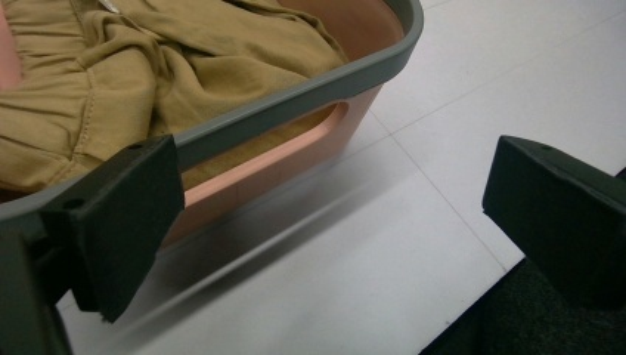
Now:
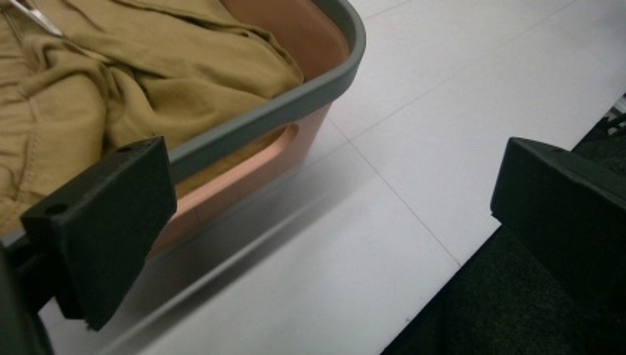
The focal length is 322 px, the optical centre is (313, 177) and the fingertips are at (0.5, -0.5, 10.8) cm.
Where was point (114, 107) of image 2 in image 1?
[162, 84]
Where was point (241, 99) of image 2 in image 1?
[288, 79]
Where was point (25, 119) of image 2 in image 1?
[83, 86]
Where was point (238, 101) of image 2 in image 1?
[285, 80]
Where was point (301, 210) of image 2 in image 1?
[339, 201]
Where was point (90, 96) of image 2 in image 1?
[143, 69]
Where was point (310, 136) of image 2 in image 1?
[354, 124]
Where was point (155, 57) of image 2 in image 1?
[205, 35]
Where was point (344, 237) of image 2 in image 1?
[382, 231]
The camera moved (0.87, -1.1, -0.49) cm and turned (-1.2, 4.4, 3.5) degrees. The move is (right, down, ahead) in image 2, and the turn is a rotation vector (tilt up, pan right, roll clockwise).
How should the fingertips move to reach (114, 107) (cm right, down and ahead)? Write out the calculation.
In image 1: (162, 84)
Lens distortion: small
Corrected for the turn = (162, 84) rotated by (1.2, -4.4, -3.5) degrees = (124, 83)
Shift in y = 83 - 107 = -24 px
Pixels from centre = 83 - 177 = -94 px
Depth = (focal length × move down - pixels from centre × move ahead) / shift = (322 × (-1.1) - (-94) × (-0.49)) / (-24) = (-354.2 - 46.06) / (-24) = -400.26 / (-24) = 16.7 cm
Right of the camera = (x - centre x) × depth / focal length = (114 - 313) × 16.7 / 322 = -10.3 cm
Down from the camera = (y - centre y) × depth / focal length = (107 - 177) × 16.7 / 322 = -3.6 cm
Offset = (right, down, depth) - fingertips = (-10.3, -3.6, 16.7) - (0.5, -0.5, 10.8) = (-10.8, -3.1, 5.9) cm
Would the fingertips close on that exact spot? no
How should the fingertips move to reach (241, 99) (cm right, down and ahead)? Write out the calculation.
In image 1: (288, 79)
Lens distortion: small
Corrected for the turn = (288, 79) rotated by (1.2, -4.4, -3.5) degrees = (256, 73)
Shift in y = 73 - 99 = -26 px
Pixels from centre = 73 - 177 = -104 px
Depth = (focal length × move down - pixels from centre × move ahead) / shift = (322 × (-1.1) - (-104) × (-0.49)) / (-26) = (-354.2 - 50.96) / (-26) = -405.16 / (-26) = 15.6 cm
Right of the camera = (x - centre x) × depth / focal length = (241 - 313) × 15.6 / 322 = -3.5 cm
Down from the camera = (y - centre y) × depth / focal length = (99 - 177) × 15.6 / 322 = -3.8 cm
Offset = (right, down, depth) - fingertips = (-3.5, -3.8, 15.6) - (0.5, -0.5, 10.8) = (-4.0, -3.3, 4.8) cm
Would the fingertips close on that exact spot? no
